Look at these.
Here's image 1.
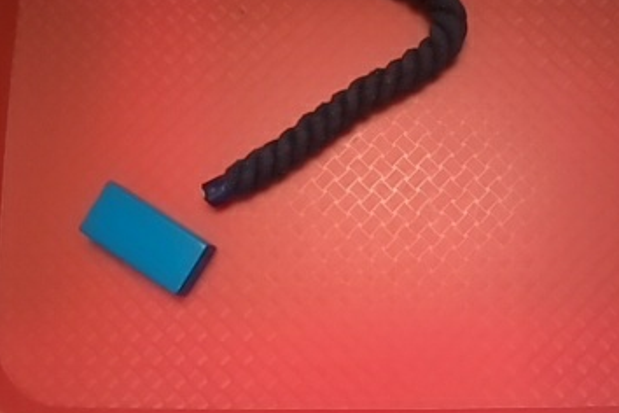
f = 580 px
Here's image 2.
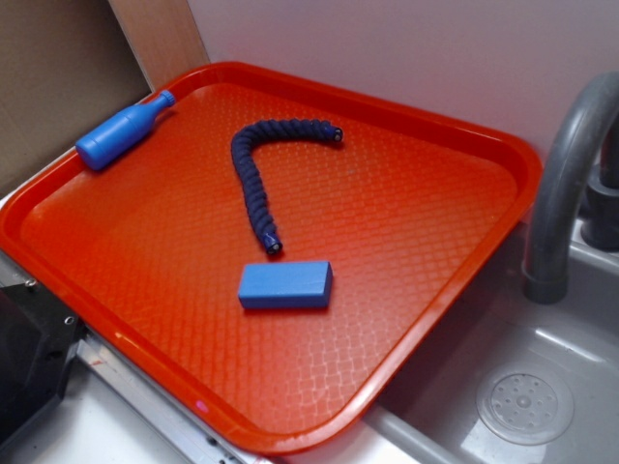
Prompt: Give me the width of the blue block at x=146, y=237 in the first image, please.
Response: 3 centimeters.

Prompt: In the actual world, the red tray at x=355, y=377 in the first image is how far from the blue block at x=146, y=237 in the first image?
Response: 13 centimeters.

